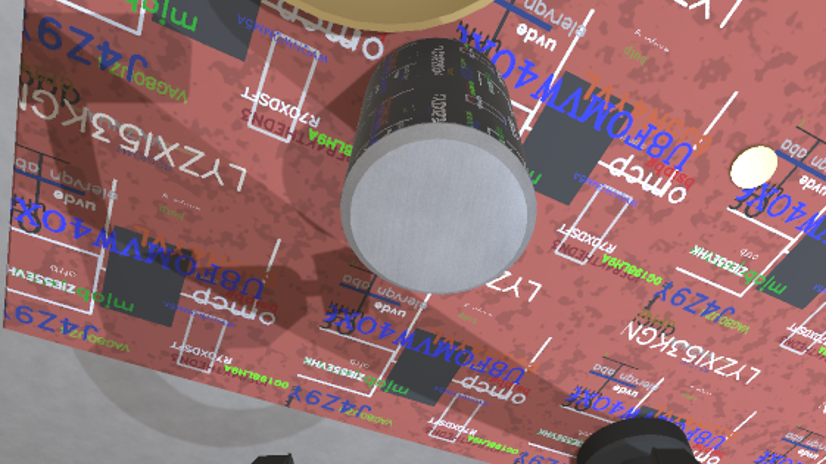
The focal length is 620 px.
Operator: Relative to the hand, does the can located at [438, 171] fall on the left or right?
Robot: left
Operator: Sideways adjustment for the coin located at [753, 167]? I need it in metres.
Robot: right by 0.159 m
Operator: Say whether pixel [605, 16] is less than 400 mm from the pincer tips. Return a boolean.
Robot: true
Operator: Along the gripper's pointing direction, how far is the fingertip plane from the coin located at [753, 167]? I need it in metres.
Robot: 0.226 m
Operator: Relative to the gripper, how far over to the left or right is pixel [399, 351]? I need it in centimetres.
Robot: left by 4.6 cm
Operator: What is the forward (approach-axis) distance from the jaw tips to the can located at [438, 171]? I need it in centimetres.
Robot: 11.2 cm
